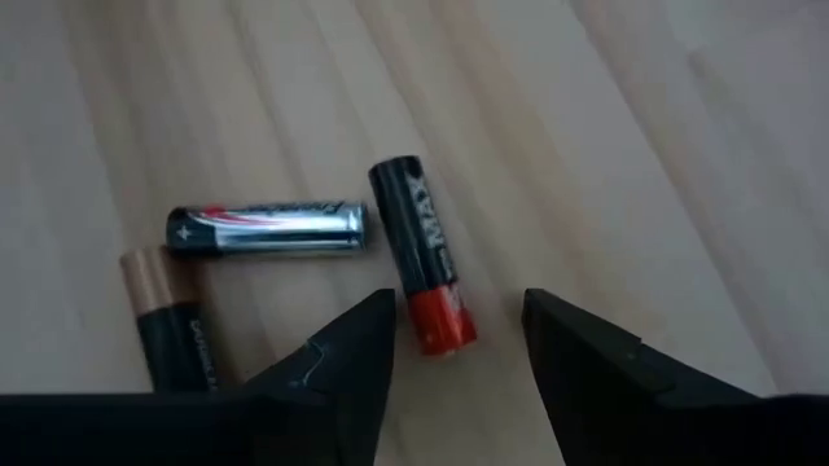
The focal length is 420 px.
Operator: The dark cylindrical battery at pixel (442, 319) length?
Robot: 49 mm
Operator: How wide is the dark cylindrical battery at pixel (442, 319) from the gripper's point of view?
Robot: 13 mm
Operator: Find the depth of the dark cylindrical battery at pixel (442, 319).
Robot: 100 mm
